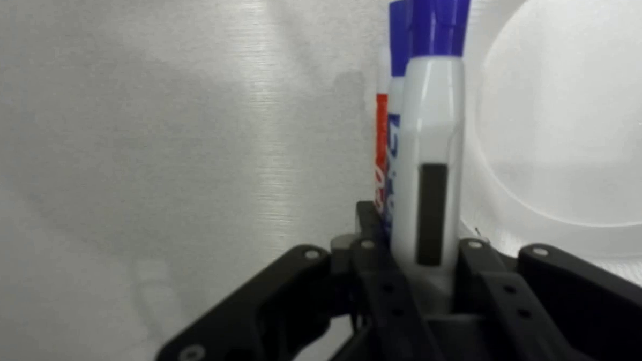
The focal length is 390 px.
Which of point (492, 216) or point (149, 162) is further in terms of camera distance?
point (149, 162)

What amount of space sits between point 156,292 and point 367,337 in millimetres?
310

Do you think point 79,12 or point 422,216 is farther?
point 79,12

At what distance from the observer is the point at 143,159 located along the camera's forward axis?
300mm

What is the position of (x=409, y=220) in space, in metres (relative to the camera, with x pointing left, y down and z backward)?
(-0.027, 0.012, -0.118)

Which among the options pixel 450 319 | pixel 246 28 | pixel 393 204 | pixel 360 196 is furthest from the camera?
pixel 360 196

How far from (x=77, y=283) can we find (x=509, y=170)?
0.38m

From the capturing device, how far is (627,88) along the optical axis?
0.703 ft

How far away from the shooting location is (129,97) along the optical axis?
28.3 cm

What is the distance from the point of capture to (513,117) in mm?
226

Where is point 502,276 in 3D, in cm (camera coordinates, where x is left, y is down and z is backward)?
(-4.7, 2.5, -10.3)

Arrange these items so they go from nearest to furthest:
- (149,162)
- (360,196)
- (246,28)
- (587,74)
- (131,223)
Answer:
(587,74), (246,28), (360,196), (149,162), (131,223)

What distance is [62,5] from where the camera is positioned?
26.7 cm

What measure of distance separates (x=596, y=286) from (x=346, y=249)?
7.0 centimetres

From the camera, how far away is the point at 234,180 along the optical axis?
0.954 feet

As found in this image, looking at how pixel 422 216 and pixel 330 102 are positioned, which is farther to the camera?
pixel 330 102

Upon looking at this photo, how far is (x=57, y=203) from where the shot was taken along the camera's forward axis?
1.092 ft

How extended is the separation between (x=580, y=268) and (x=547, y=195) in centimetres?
13.9

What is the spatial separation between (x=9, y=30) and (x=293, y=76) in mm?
211

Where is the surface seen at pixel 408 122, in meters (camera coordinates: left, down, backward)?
(-0.025, -0.017, -0.113)

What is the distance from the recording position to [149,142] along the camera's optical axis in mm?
293

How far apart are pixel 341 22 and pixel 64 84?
209 millimetres

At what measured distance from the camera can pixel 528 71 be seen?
219mm
